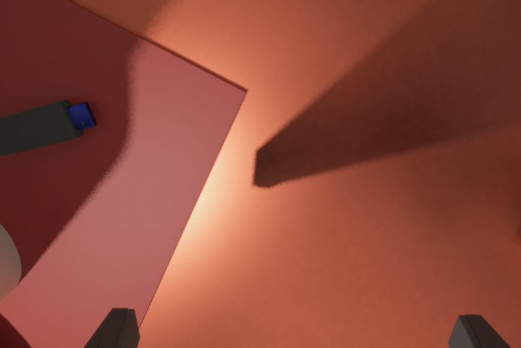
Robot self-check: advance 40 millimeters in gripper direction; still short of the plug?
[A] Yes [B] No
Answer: [A] Yes
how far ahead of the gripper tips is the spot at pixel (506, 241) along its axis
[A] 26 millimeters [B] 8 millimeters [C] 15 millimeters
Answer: [A] 26 millimeters
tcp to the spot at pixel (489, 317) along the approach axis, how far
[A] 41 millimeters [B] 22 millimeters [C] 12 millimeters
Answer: [B] 22 millimeters
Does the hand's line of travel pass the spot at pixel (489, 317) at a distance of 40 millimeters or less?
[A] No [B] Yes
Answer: [A] No
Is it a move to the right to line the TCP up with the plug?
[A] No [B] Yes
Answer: [A] No
